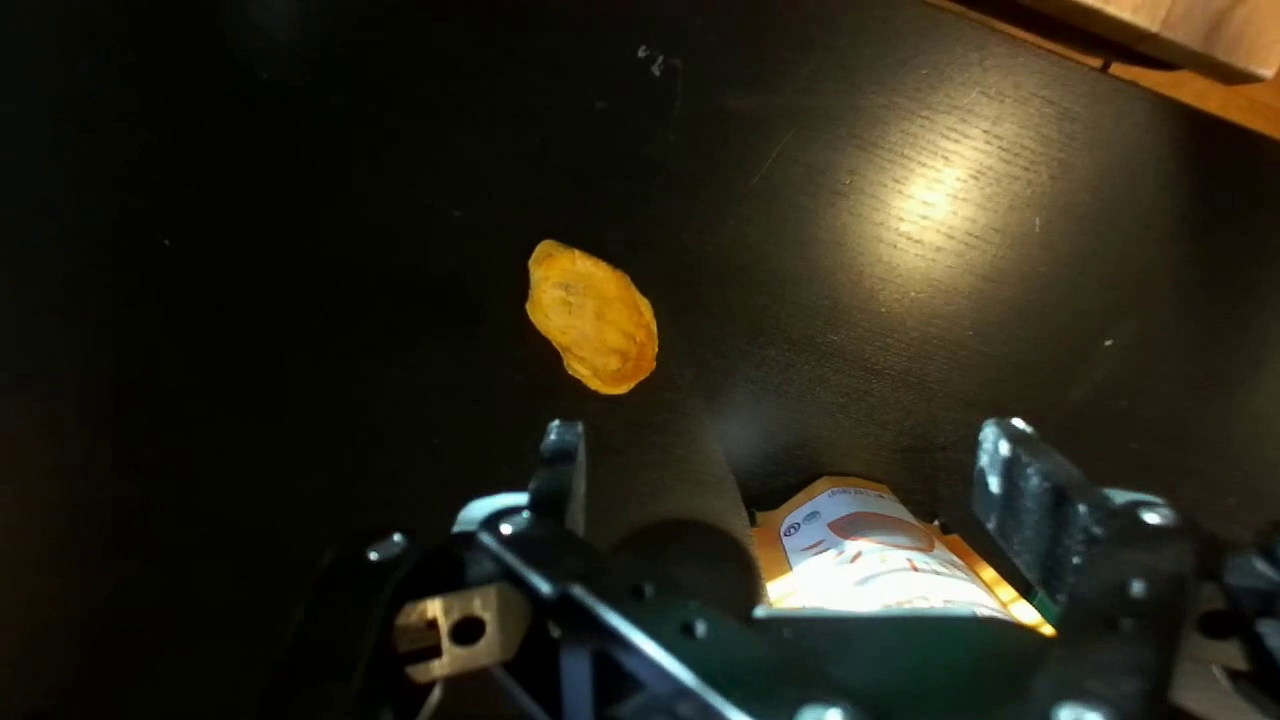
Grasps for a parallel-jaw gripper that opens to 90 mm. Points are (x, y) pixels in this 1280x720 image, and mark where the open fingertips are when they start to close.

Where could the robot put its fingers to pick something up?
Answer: [[536, 349], [649, 271]]

